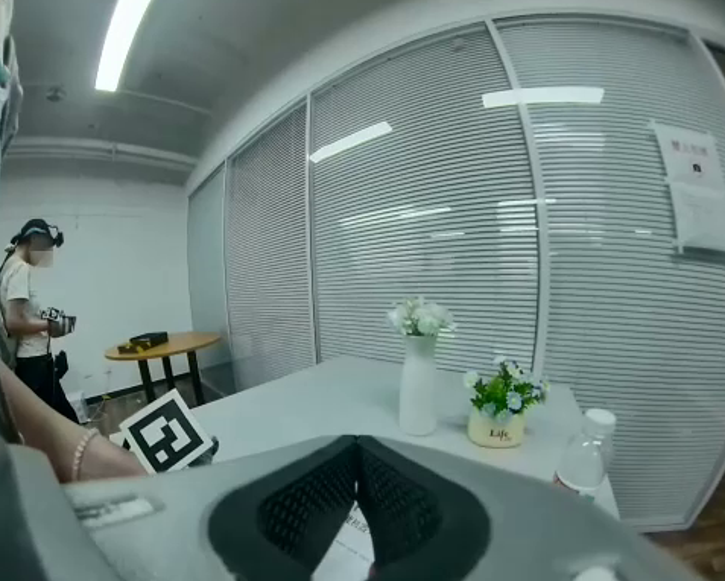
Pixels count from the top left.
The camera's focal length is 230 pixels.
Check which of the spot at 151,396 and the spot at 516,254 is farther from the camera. spot at 151,396
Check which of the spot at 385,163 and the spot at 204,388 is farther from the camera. spot at 204,388
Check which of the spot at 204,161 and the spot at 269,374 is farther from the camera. spot at 204,161
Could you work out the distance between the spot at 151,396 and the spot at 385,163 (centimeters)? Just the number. 234
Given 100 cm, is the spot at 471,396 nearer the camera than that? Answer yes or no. Yes
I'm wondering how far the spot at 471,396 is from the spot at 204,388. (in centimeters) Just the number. 300
